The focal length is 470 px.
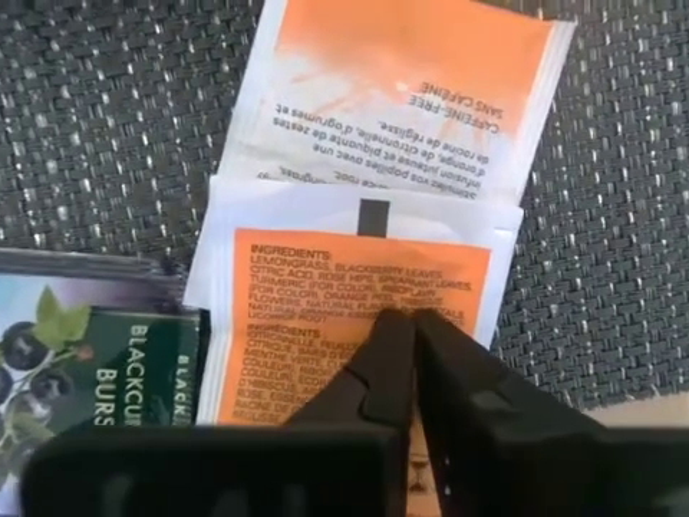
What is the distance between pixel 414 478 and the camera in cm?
10.1

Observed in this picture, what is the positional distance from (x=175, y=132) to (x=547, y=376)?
0.10 metres

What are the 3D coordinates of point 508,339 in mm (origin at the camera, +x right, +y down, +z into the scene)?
(37, 18, 102)

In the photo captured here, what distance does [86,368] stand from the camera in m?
0.10

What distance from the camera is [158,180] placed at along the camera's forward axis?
0.10m

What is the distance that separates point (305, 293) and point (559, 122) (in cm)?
6.6

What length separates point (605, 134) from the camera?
0.321 ft

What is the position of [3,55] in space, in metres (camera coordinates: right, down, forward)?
(-0.069, -0.041, 0.097)

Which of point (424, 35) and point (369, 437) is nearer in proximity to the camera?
point (369, 437)

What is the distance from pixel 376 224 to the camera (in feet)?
0.32

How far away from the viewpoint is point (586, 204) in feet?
0.33

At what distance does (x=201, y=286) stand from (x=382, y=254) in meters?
0.04

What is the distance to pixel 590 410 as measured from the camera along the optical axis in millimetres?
104

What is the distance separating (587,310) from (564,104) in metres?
0.05

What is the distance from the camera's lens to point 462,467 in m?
0.07

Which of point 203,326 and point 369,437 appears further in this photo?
point 203,326

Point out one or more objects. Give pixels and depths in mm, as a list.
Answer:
- white-and-orange tea sachet (348, 273): 100 mm
